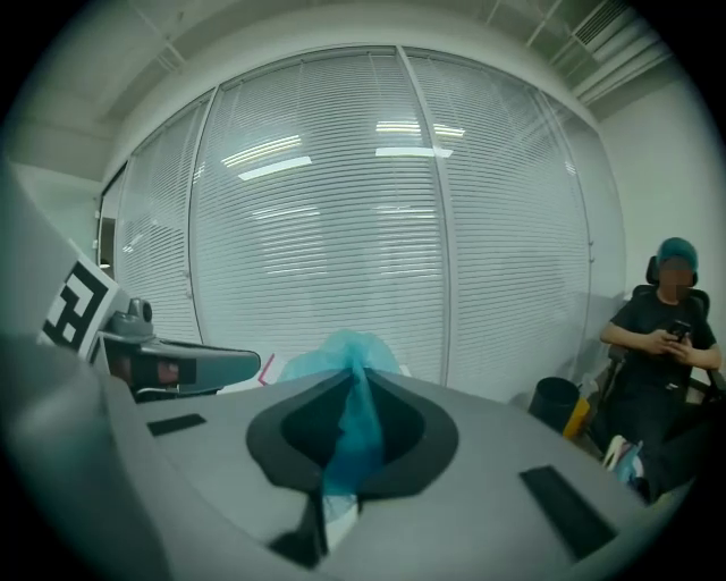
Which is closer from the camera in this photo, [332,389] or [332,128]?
[332,389]

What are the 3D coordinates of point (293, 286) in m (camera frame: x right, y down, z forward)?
(-0.242, -0.002, 0.574)

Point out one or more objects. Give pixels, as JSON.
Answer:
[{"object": "bag", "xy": [348, 437]}, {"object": "dark round bin", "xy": [554, 400]}]

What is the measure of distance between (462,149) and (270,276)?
34.54 inches

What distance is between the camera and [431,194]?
534 mm

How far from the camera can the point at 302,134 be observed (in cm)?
50.5

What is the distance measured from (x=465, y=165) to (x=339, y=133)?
488 millimetres

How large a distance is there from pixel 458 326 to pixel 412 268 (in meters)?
0.284

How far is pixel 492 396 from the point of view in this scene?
2.081 ft

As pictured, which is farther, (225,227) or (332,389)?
(225,227)

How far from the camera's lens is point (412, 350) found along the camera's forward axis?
60.7 cm

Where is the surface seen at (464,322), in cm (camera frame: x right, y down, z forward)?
(38.5, 13.5, 58.3)

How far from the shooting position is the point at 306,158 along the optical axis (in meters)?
0.518

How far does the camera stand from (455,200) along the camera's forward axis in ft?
1.727

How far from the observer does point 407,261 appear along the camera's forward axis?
56.8 cm

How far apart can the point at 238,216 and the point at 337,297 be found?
49.6 centimetres

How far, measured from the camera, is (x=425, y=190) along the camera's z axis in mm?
532

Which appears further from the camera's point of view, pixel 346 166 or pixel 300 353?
pixel 300 353
